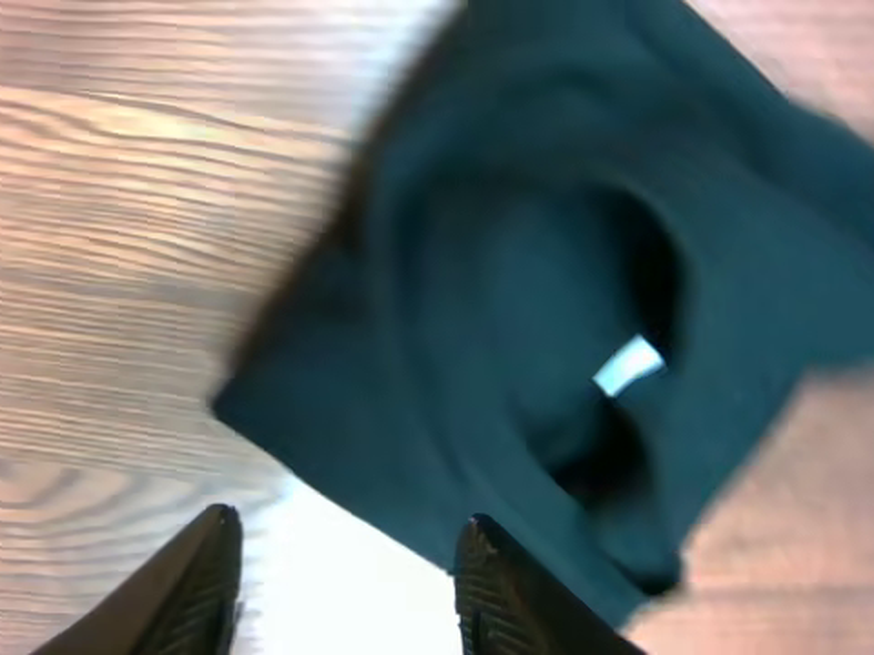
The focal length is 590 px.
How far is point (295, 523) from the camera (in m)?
0.277
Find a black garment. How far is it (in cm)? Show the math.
Position in the image: (609, 199)
Endpoints: (420, 553), (765, 82)
Apparent size = sqrt((765 - 420)**2 + (553 - 82)**2) = 584 px
Real size ~ 22.7 cm
Depth = focal length * real size / apparent size = 590 * 22.7 / 584 = 22.9 cm
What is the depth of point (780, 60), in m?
0.234
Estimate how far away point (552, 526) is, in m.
0.235
